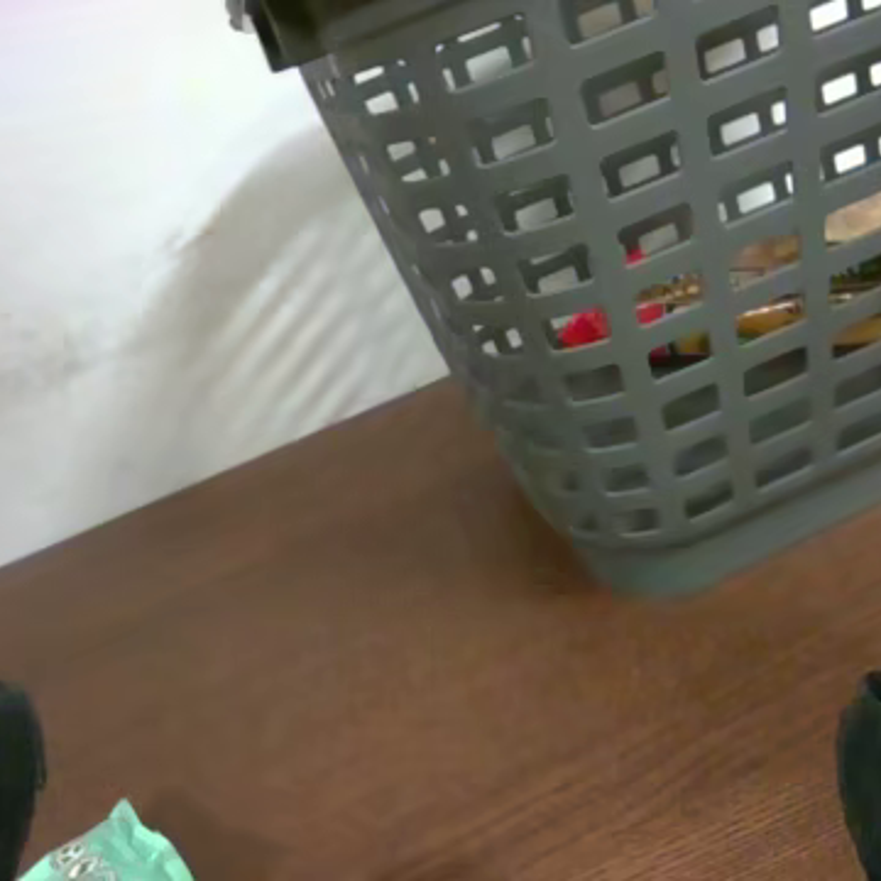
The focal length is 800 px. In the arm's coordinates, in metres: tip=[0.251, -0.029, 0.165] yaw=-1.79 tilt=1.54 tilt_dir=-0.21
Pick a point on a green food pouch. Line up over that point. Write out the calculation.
Green food pouch: at (126, 843)
Going straight down, the gripper lands: below the image
Error right in the image: about -0.186 m
Error up in the image: about 0.127 m
Image right, in the arm's axes = (cos(yaw), sin(yaw)) = (cos(-1.79), sin(-1.79)) = (-0.217, -0.976)
Image up, in the arm's axes = (-sin(yaw), cos(yaw)) = (0.976, -0.217)
Move = error right * image right + error up * image up = -0.186 * (-0.217, -0.976) + 0.127 * (0.976, -0.217) = (0.164, 0.154) m
New position = tip + move = (0.251, -0.029) + (0.164, 0.154) = (0.415, 0.125) m
Distance to move = sqrt(0.164^2 + 0.154^2) = 0.225 m
Lined up already (within 0.02 m)? 0.225 >= 0.02, so no
